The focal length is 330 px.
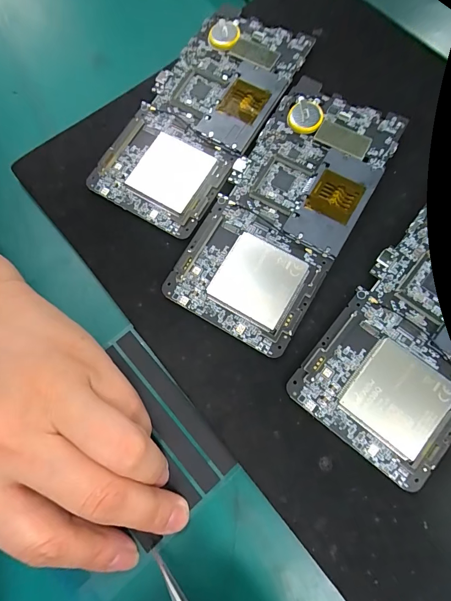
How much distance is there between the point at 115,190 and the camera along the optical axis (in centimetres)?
19.2

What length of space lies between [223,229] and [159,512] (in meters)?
0.140

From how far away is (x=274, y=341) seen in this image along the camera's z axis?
16.6 cm

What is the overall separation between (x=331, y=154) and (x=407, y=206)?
0.168 feet

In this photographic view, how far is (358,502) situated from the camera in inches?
5.92

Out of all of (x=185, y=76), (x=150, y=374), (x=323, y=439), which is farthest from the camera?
(x=185, y=76)

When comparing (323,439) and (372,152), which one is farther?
(372,152)

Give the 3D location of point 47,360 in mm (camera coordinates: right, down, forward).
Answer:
(-72, 24, 132)

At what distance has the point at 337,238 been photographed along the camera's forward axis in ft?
0.559

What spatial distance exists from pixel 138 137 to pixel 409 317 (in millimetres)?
182

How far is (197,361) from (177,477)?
58 mm

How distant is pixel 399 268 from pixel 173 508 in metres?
0.160

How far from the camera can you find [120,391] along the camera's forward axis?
14.2cm

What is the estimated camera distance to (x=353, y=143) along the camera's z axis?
18.0 centimetres

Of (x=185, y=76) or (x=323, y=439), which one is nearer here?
(x=323, y=439)

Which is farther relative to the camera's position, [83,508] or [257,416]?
[257,416]

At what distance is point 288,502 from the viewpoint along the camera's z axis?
0.152m

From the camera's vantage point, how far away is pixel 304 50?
0.200 meters

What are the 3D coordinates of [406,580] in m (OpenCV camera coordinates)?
(0.078, 0.122, 0.142)

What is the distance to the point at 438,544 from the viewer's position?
0.143m

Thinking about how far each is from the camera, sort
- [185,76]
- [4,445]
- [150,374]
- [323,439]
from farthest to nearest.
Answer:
[185,76] > [150,374] > [323,439] > [4,445]

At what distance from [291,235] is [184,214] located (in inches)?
2.39

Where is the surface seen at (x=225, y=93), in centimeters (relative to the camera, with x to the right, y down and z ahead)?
(0.0, -12.6, 19.8)
